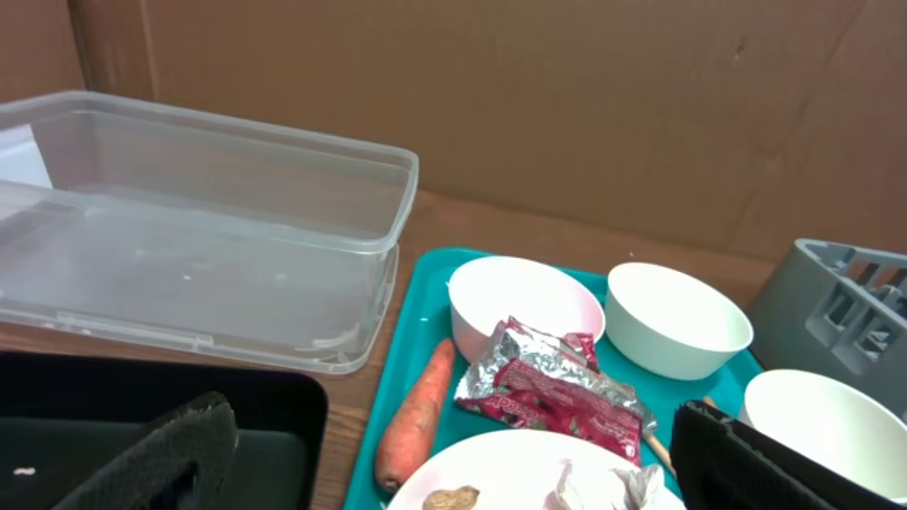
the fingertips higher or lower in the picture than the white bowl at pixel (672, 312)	lower
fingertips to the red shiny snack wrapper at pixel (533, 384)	187 millimeters
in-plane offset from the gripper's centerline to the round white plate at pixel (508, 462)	31 millimeters to the right, then 147 millimeters down
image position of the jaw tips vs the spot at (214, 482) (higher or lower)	higher
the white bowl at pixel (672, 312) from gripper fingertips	384 millimeters
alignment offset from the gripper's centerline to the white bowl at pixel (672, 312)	200 millimeters to the right, then 160 millimeters down
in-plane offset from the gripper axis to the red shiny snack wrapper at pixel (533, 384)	47 millimeters to the right, then 115 millimeters down
